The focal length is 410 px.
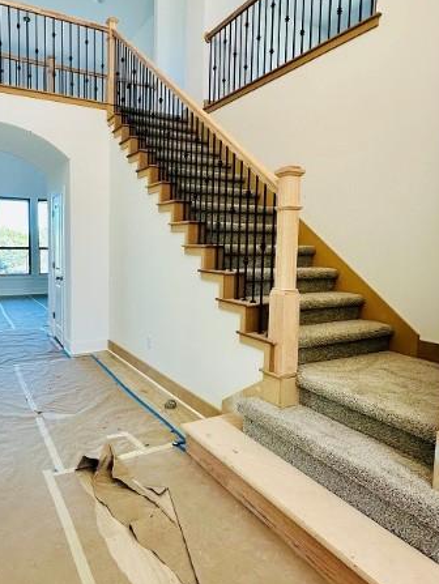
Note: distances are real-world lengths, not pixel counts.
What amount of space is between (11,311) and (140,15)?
6.17 meters

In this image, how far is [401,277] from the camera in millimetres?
3076

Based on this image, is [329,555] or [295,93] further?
[295,93]

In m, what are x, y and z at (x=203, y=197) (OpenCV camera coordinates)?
(-0.18, -0.88, 3.83)

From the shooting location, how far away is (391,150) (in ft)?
10.2

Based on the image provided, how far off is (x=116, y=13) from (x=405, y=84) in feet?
22.3

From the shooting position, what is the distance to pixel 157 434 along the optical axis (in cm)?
285

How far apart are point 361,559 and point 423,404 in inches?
32.9

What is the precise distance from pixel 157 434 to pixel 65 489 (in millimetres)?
795

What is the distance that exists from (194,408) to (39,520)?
150cm

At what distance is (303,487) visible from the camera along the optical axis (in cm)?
204

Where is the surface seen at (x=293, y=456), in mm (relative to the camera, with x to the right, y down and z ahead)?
(355, 841, 2228)

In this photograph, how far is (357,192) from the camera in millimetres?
3336

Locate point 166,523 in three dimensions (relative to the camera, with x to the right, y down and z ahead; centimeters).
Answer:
(-27, 109, 196)

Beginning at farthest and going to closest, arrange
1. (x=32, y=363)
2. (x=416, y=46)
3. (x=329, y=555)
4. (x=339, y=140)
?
(x=32, y=363), (x=339, y=140), (x=416, y=46), (x=329, y=555)

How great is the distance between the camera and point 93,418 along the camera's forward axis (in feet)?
9.89

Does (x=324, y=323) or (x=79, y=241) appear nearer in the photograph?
(x=324, y=323)

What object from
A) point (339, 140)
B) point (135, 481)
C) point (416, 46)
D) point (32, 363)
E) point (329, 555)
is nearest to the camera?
point (329, 555)

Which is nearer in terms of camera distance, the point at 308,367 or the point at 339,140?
the point at 308,367

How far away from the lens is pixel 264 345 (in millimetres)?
2547

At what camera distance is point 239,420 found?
273 cm

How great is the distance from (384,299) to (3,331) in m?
4.95

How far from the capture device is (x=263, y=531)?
2.01 meters
